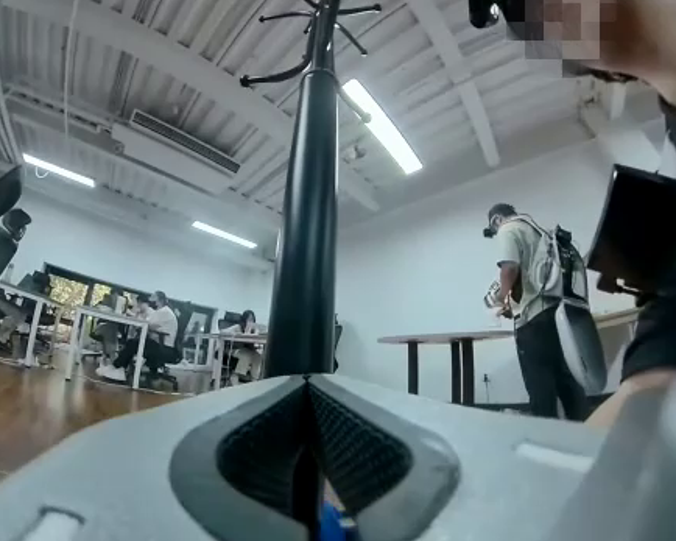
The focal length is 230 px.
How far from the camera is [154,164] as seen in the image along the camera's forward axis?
2.345 metres

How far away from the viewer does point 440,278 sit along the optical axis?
276.0 centimetres

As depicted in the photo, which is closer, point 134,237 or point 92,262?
point 92,262

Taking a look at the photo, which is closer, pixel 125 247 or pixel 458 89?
pixel 458 89

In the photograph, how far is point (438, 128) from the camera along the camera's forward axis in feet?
7.892

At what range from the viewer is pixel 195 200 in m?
3.666

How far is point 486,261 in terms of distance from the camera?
7.997 feet

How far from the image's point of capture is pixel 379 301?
322.0 cm

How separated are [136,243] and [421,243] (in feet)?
16.663

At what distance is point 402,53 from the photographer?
64.25 inches

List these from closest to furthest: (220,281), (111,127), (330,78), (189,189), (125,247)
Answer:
(330,78) → (111,127) → (189,189) → (125,247) → (220,281)

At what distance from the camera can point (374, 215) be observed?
3567 millimetres

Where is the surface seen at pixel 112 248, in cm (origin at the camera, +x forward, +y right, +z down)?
(326.9, -425.3, -39.3)

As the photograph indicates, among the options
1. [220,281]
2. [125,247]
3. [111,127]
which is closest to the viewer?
[111,127]

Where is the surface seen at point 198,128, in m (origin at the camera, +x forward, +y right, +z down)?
(2.288, -1.674, -1.757)

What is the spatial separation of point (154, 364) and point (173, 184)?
2.510 metres

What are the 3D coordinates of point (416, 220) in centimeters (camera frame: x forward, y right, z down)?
(309.7, 107.2, -66.8)

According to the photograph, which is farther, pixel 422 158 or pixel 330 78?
pixel 422 158

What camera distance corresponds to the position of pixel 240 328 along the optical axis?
10.515 feet

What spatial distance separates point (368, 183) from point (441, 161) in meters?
1.071

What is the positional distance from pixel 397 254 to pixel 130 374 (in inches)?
149.71

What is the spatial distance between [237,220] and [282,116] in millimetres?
2653

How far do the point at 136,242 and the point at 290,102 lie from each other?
4.000 m
